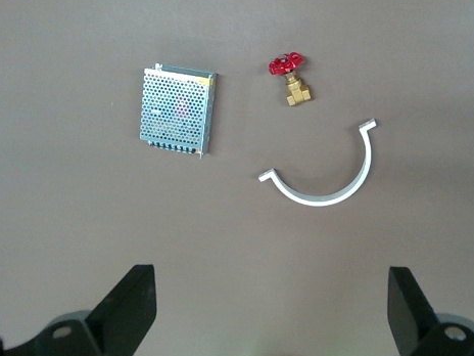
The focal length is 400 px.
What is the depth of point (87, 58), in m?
0.623
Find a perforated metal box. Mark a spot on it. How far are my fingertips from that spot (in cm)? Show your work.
Where the fingertips would meet: at (271, 288), depth ≈ 16.4 cm
Perforated metal box: at (178, 93), depth ≈ 58.9 cm
Ahead = object depth − fingertip depth = 58.9 − 16.4 = 42.5 cm
Right of the fingertips ≈ -16.6 cm
Down from the fingertips ≈ -12.9 cm
Distance = √(ahead² + right² + down²) = √(42.5² + (-16.6)² + (-12.9)²) = 47.4 cm
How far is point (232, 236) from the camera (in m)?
0.669
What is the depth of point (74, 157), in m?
0.660
